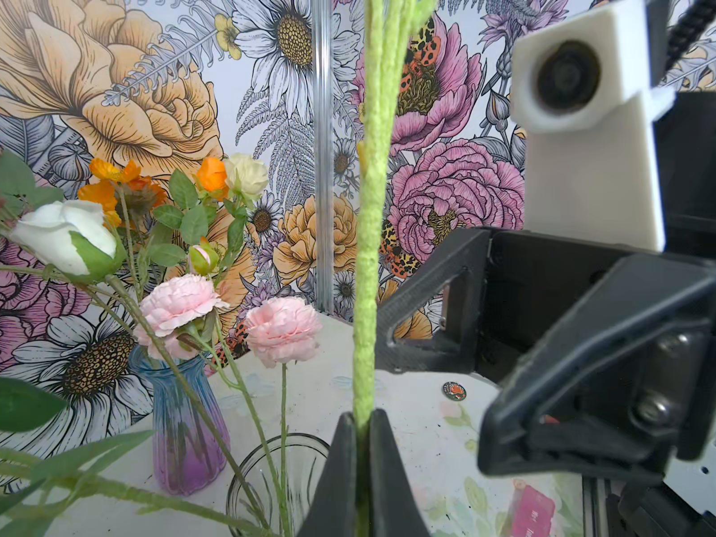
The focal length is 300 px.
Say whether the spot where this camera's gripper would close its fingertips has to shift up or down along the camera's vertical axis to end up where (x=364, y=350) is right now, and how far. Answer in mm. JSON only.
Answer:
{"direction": "up", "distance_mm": 25}

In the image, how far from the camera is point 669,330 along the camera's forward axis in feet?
0.277

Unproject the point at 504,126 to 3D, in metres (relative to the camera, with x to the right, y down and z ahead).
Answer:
(0.298, -0.270, 0.599)

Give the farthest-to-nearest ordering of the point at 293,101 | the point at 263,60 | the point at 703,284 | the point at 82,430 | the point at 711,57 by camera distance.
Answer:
the point at 293,101
the point at 263,60
the point at 82,430
the point at 711,57
the point at 703,284

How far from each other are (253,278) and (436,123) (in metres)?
0.561

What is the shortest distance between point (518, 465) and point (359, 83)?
0.825 meters

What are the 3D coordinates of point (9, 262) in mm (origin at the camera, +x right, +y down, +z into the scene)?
(-476, -9, 420)

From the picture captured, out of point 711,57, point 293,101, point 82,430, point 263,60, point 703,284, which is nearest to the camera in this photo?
point 703,284

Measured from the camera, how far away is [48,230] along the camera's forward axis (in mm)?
210

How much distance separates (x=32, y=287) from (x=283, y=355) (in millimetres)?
429

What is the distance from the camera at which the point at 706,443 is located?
9.2 cm

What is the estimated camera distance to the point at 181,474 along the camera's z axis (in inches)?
18.12

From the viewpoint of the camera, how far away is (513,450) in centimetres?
7.9

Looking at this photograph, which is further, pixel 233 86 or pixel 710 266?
pixel 233 86

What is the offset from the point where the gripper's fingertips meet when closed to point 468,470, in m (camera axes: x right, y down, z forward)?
(0.185, 0.267, 0.415)

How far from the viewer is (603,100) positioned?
0.307 ft

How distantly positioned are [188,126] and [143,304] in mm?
432

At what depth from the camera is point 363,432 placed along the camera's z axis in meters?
0.084

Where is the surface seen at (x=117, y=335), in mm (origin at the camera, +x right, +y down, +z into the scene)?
(-426, 110, 545)

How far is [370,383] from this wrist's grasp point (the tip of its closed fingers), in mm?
17

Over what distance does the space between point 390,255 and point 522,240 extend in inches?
28.11

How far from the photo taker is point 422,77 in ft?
2.164

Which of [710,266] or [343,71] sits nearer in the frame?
[710,266]

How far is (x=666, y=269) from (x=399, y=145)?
710 millimetres

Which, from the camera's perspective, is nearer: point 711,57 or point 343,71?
point 711,57

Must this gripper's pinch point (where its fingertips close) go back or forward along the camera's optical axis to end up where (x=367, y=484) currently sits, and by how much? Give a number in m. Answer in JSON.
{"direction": "back", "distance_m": 0.020}

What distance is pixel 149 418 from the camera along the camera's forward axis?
600mm
